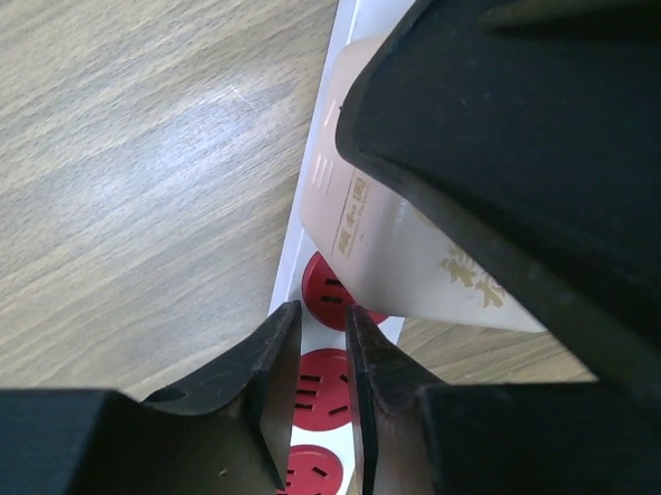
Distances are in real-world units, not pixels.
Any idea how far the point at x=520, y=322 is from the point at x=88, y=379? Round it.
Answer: 7 inches.
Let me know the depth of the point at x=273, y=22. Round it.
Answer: 6 inches.
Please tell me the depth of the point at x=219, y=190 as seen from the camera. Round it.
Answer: 7 inches.
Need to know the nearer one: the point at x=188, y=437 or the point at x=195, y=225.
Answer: The point at x=188, y=437.
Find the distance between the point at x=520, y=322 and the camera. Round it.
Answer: 3 inches.
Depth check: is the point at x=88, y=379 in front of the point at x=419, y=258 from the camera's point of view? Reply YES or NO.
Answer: NO.
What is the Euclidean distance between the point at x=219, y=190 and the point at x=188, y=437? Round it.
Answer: 5 inches.
